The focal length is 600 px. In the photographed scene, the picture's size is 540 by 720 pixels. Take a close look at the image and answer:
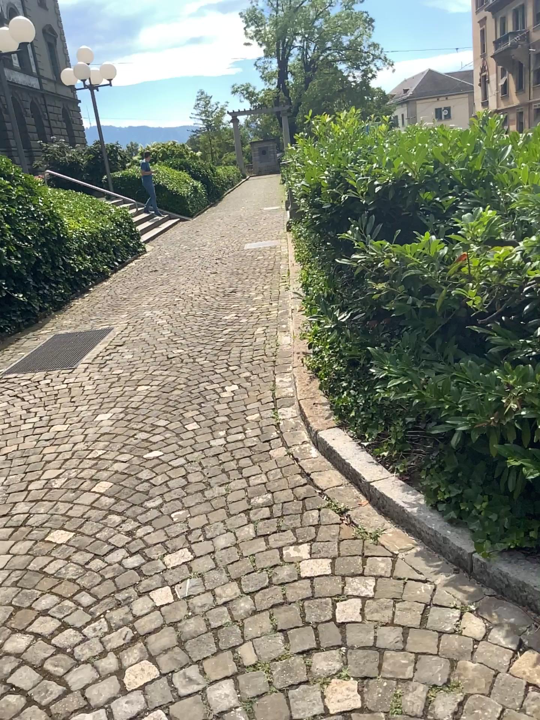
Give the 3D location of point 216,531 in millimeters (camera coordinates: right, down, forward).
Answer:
(-215, 741, 2471)

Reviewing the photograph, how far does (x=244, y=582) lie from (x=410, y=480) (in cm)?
80

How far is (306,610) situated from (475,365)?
3.28 feet

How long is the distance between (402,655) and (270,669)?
383mm

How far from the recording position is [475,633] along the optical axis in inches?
68.7

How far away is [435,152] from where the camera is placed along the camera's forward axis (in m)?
2.54

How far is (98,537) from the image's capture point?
2.53 meters

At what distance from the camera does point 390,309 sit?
270cm

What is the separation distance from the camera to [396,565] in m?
2.09

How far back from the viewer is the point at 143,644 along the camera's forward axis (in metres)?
1.91

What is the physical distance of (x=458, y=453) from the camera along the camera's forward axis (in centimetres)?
224

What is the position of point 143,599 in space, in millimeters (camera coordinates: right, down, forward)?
(-446, 879, 2131)

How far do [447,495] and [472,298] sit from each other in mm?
738

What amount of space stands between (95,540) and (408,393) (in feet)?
4.69

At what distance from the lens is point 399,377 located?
7.74 ft

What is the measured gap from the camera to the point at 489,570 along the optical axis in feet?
6.50

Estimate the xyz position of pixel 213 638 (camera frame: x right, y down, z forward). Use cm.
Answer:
(-17, 91, 190)
